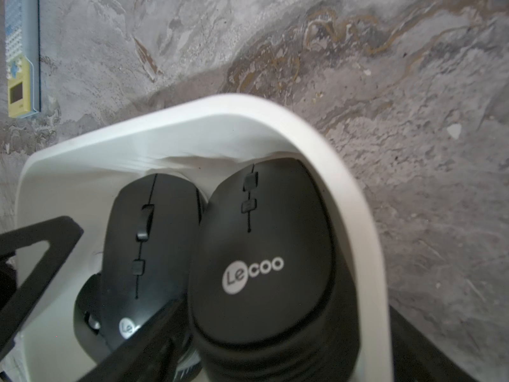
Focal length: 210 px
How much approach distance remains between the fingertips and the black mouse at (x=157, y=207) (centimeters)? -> 3.8 cm
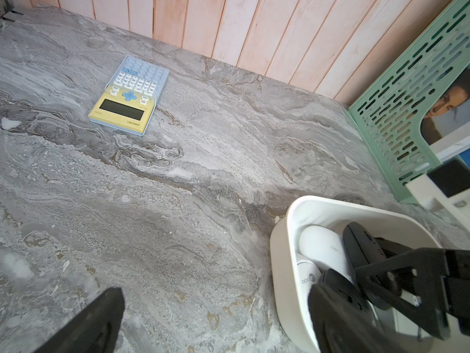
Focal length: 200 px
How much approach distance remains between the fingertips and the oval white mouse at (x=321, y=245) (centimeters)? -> 13.5 cm
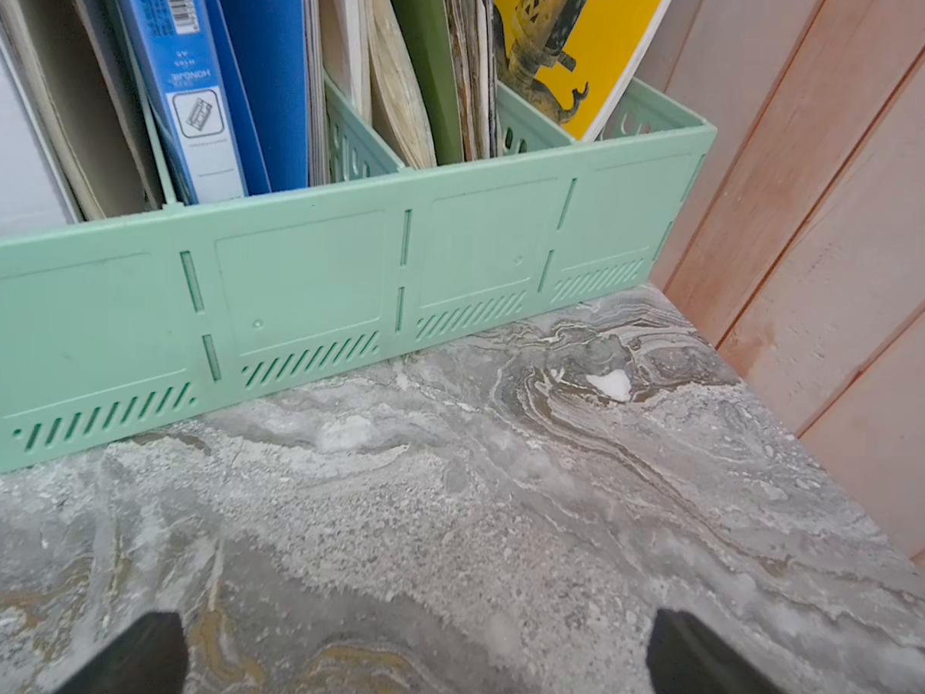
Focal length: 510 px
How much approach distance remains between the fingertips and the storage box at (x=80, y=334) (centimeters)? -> 9.0 cm
